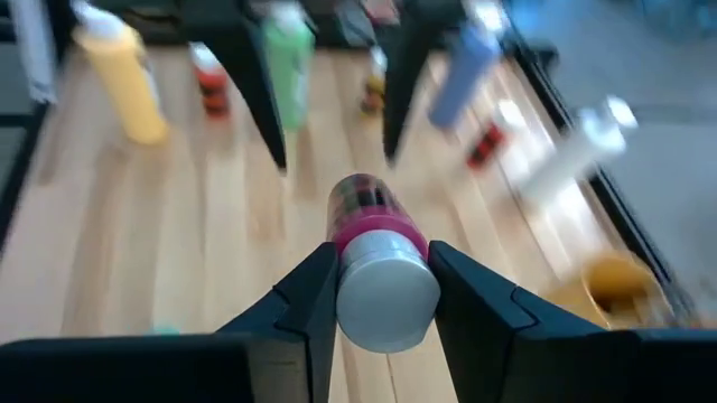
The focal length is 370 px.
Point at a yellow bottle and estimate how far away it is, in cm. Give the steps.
Pixel: (110, 43)
Edges: (102, 80), (146, 55)
Size in the image = √((146 - 102)² + (80 - 55)²) = 51 px
Actual size ≈ 4.9 cm
Depth = focal length × actual size / size in the image = 370 × 4.9 / 51 = 35.5 cm
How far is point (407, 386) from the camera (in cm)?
35.2
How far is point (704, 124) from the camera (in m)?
2.093
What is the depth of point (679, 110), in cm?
213.0
